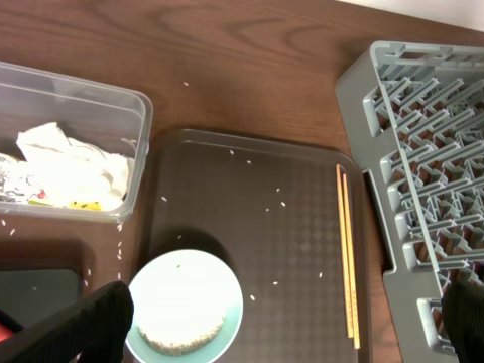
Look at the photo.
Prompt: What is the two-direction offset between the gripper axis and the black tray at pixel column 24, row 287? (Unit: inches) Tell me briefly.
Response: Move 10.7 inches left and 6.8 inches down.

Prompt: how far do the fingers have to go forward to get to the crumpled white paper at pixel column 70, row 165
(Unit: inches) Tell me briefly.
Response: 9.7 inches along the approach axis.

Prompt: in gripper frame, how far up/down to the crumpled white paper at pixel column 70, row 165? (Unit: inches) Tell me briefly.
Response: It's 2.5 inches down in the gripper's frame.

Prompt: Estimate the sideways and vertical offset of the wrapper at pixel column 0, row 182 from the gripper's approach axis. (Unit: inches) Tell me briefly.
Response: Go 12.0 inches left and 3.1 inches down.

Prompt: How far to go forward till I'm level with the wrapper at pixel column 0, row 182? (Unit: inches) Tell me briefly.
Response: Looks like 9.2 inches.

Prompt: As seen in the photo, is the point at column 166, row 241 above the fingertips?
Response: Yes.

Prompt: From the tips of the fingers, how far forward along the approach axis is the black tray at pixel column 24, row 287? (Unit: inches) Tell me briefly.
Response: Close to 7.1 inches.

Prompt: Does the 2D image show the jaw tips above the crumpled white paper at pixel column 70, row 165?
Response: No.

